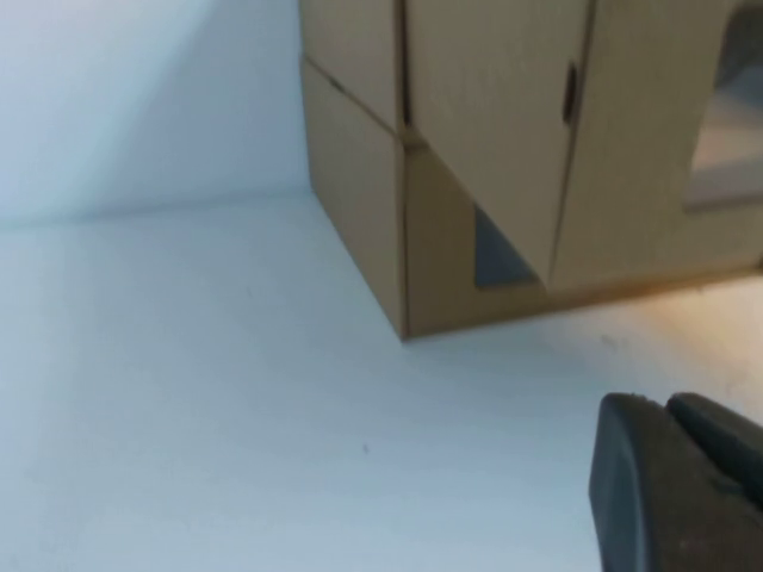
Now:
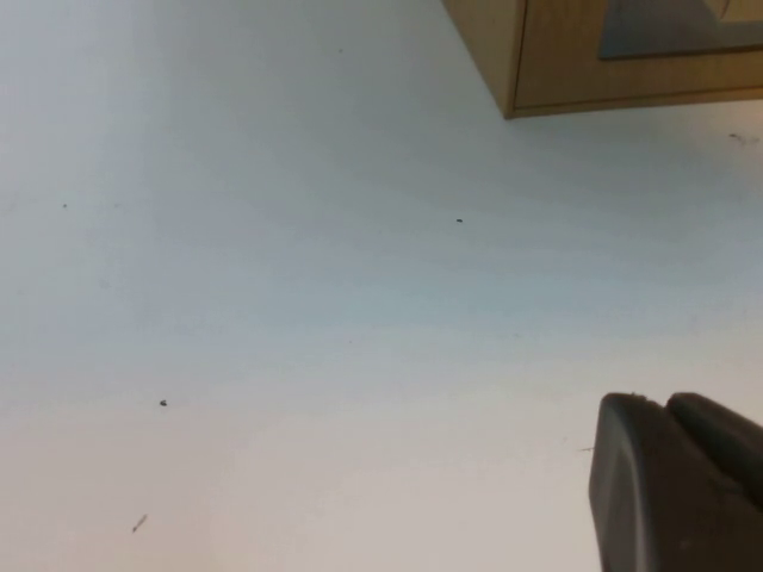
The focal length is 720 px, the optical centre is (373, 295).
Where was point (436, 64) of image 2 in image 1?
[338, 292]
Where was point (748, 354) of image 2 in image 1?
hidden
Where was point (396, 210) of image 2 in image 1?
[306, 442]
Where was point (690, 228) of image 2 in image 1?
[575, 435]
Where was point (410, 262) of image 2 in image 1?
[321, 497]
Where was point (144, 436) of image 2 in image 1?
out of view
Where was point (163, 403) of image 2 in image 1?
out of view
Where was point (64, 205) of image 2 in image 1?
out of view
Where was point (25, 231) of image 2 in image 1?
out of view
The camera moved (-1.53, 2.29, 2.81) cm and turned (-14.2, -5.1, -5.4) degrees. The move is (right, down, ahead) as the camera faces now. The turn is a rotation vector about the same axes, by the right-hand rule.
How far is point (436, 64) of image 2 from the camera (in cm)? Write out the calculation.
In image 1: (338, 292)
Lens distortion: small
Corrected for the turn = (338, 292) rotated by (14.2, 5.1, 5.4) degrees = (411, 109)
Shift in y = 109 - 64 = 45 px
Pixels from centre = 109 - 295 = -186 px
Depth = (focal length × move down - pixels from centre × move ahead) / shift = (720 × 2.29 - (-186) × 2.81) / 45 = (1648.8 - (-522.66)) / 45 = 2171.46 / 45 = 48.3 cm
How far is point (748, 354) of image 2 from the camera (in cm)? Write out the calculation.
In image 1: hidden, so can't triangulate
Depth by eye ≈ 28.8 cm
